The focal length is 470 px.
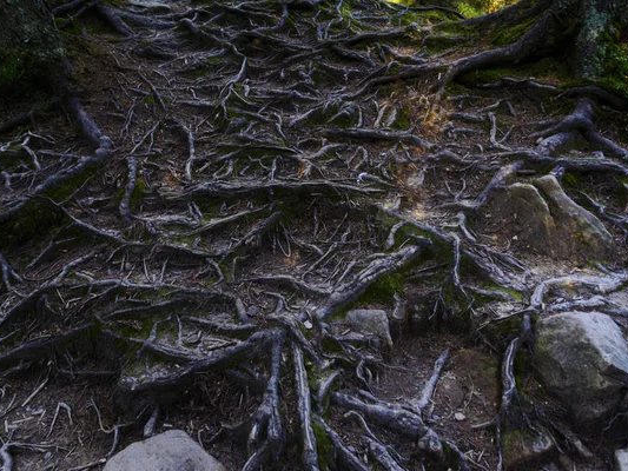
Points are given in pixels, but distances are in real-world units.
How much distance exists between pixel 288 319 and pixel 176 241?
1.64m

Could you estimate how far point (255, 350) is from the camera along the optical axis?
350 cm

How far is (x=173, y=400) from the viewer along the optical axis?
3470mm

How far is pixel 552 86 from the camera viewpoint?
20.1ft

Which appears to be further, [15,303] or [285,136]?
[285,136]

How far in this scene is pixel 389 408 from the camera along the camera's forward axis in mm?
3208

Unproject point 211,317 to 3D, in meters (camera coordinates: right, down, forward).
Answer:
(-0.86, 0.69, 3.95)

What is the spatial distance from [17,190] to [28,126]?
4.50 ft

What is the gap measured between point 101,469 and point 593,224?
14.8 ft

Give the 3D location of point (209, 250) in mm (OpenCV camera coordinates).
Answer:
(-1014, 143, 4544)

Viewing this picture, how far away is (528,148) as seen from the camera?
530 cm

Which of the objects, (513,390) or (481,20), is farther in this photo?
(481,20)

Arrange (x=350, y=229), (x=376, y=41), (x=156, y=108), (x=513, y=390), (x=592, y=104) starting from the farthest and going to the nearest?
(x=376, y=41) > (x=156, y=108) > (x=592, y=104) > (x=350, y=229) > (x=513, y=390)

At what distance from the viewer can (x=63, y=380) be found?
3.85m

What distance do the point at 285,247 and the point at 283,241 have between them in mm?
85

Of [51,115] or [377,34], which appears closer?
[51,115]

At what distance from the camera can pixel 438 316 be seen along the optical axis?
3998 millimetres

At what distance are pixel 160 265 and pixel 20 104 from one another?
3885mm

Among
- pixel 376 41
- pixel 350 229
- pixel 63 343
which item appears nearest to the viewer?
pixel 63 343

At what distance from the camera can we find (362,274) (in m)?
4.08

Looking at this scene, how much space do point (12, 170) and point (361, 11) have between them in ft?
26.2

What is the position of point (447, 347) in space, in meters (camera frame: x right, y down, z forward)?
(1.10, 0.93, 3.85)

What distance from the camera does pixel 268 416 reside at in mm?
3069
